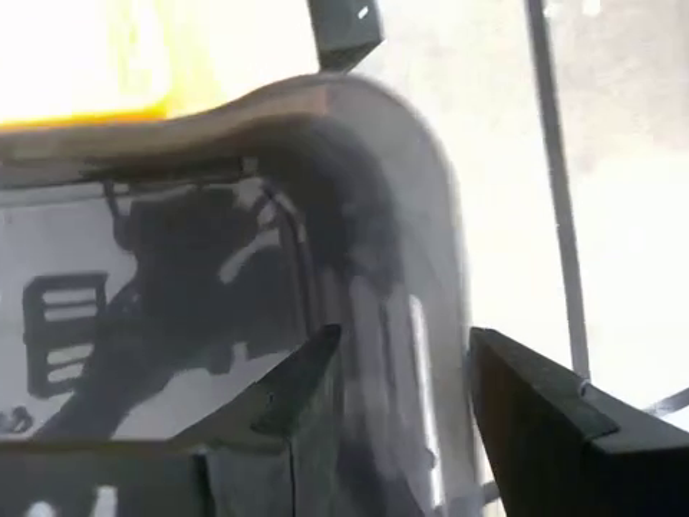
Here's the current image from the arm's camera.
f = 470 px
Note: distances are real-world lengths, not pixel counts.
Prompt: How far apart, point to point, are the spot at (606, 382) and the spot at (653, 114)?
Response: 3.5 ft

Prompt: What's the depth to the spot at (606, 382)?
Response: 5.8 ft

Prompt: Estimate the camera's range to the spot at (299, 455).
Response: 0.2 ft

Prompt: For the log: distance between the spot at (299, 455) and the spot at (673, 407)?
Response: 7.9 ft

